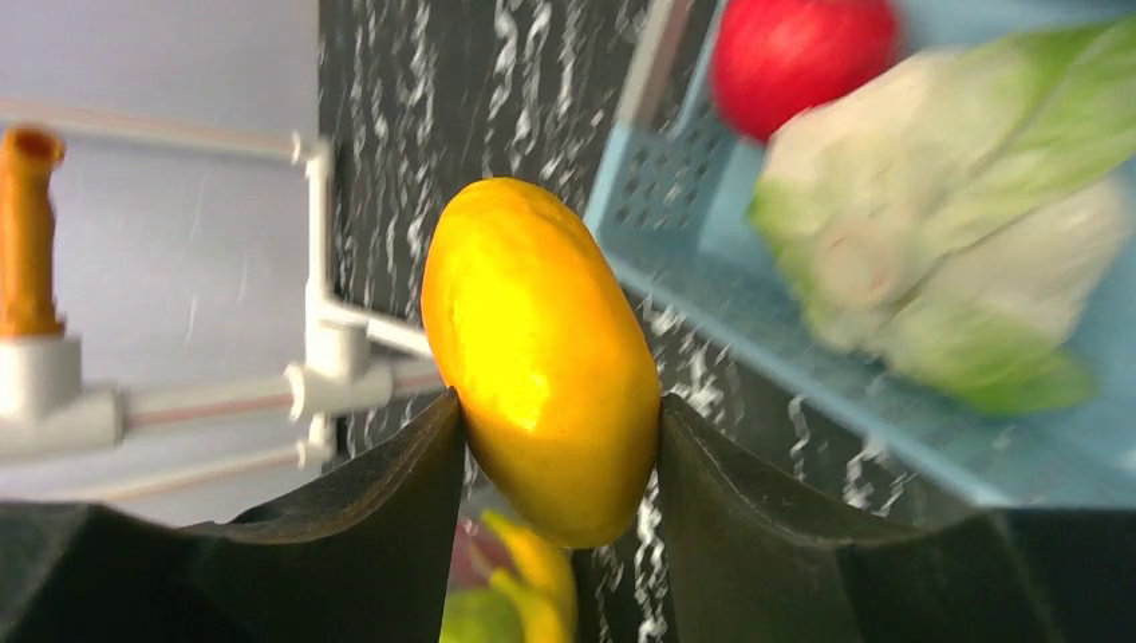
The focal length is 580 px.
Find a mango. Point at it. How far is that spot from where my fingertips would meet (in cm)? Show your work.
Where the fingertips would meet: at (561, 402), depth ≈ 14.9 cm
Mango: at (543, 355), depth ≈ 12.3 cm
Ahead = object depth - fingertip depth = 12.3 - 14.9 = -2.6 cm
Right of the fingertips ≈ -0.4 cm
Down from the fingertips ≈ -1.3 cm
Straight-line distance = √(ahead² + right² + down²) = √((-2.6)² + (-0.4)² + (-1.3)²) = 2.9 cm
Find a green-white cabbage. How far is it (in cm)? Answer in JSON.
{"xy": [958, 255], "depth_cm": 18.2}
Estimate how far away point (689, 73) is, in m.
0.274
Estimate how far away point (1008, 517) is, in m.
0.033
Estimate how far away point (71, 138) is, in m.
0.610
